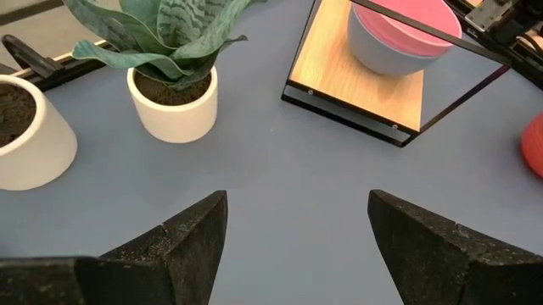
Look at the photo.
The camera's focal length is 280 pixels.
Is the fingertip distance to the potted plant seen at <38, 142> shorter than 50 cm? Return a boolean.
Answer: True
